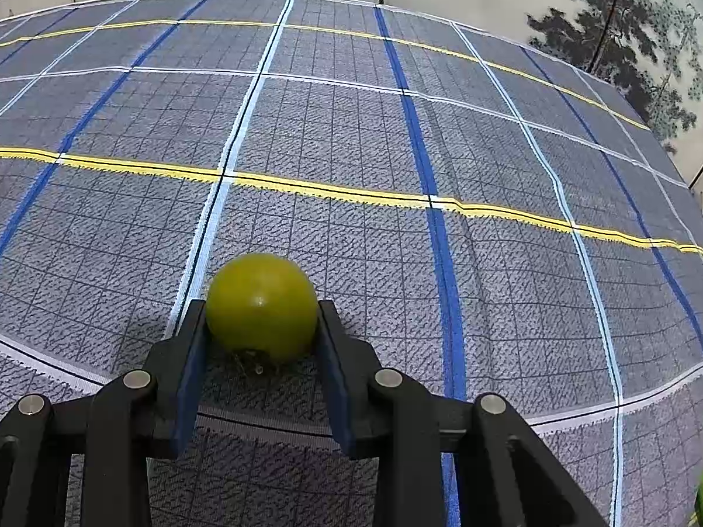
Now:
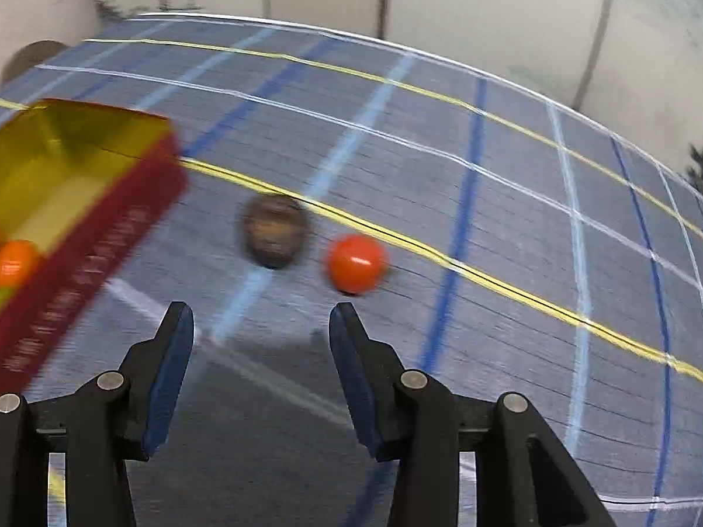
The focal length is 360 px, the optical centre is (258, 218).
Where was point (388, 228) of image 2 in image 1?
[14, 146]
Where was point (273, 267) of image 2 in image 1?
out of view
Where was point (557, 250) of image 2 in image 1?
[203, 112]
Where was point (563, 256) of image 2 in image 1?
[212, 115]
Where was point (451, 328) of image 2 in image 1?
[30, 212]
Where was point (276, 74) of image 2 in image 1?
[4, 57]
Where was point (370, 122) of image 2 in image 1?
[52, 68]
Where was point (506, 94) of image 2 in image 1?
[230, 0]
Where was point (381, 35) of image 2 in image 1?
out of view
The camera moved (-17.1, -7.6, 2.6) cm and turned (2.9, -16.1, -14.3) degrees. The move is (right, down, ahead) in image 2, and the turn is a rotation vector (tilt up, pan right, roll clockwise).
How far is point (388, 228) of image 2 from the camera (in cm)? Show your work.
Match in image 1: (14, 146)
Lens distortion: too large to triangulate
Depth: about 21.5 cm
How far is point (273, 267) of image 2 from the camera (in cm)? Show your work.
Match in image 1: out of view, so can't triangulate
Depth: about 20.0 cm
